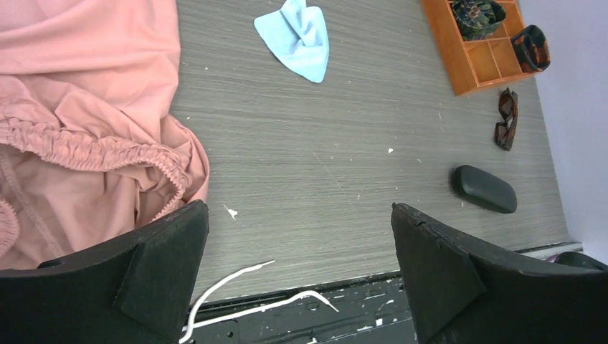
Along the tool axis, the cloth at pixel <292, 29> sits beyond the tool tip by 15.1 inches.
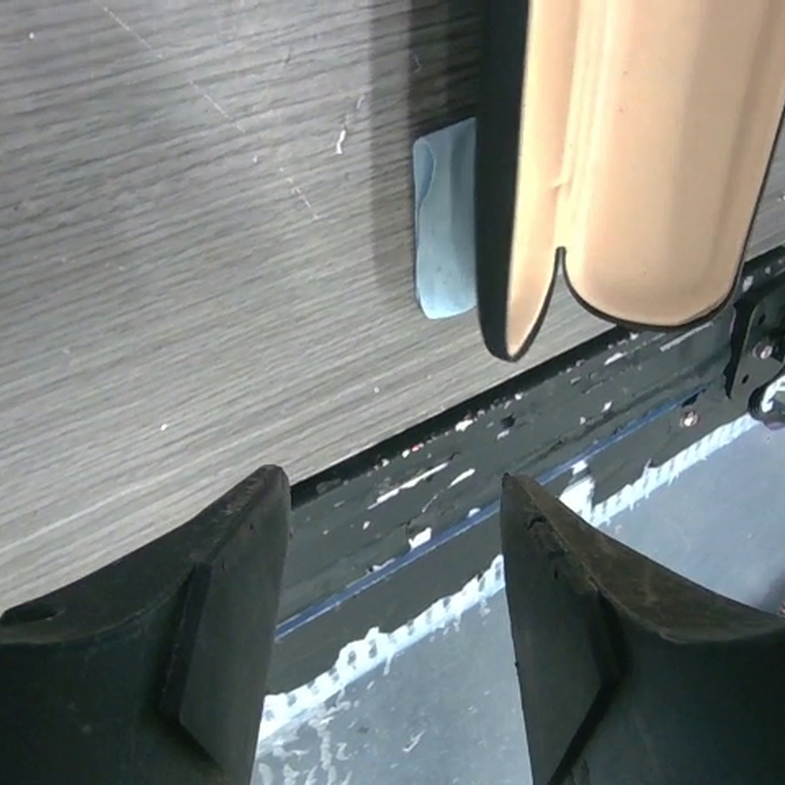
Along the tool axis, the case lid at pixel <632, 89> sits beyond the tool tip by 5.4 inches.
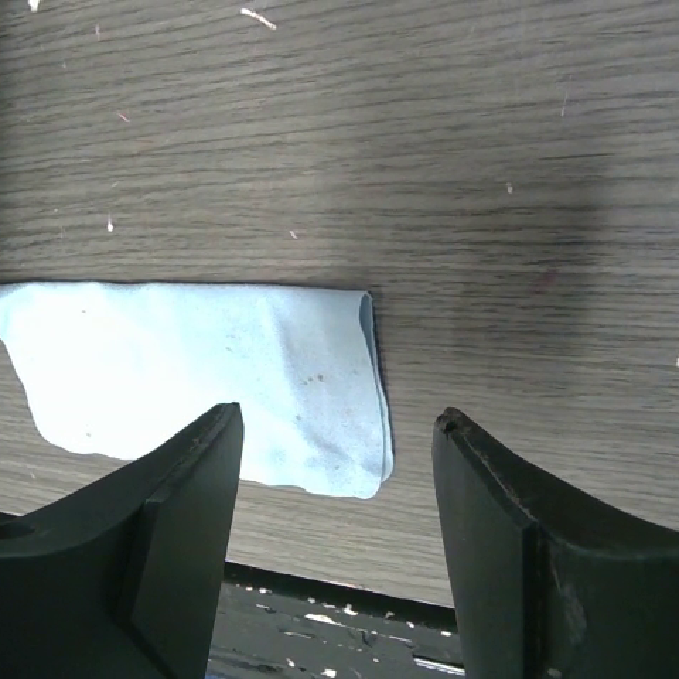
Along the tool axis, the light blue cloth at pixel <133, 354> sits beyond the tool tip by 1.8 inches.
